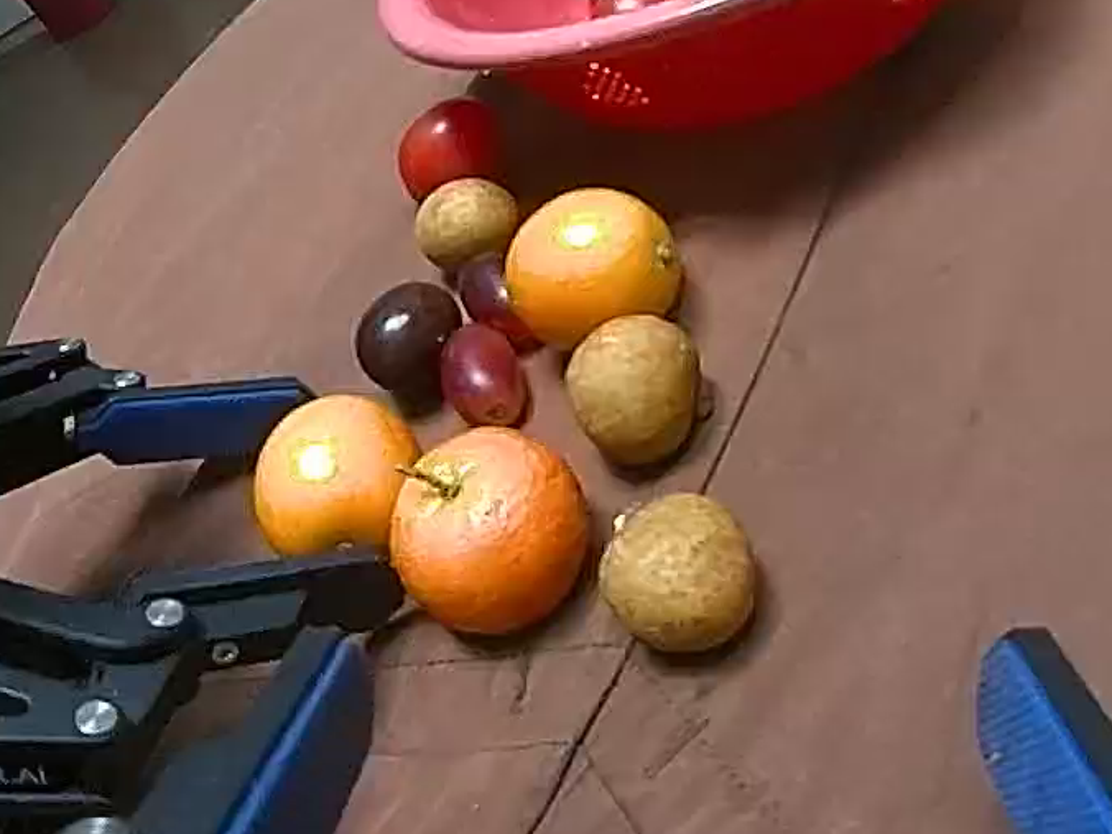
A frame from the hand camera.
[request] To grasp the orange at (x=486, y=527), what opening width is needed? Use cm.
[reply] 3.6 centimeters
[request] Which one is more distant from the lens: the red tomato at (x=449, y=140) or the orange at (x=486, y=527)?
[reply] the red tomato
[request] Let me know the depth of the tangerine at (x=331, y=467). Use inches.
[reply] 7.5 inches
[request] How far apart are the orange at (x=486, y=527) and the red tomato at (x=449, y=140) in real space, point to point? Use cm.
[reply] 13.0 centimeters
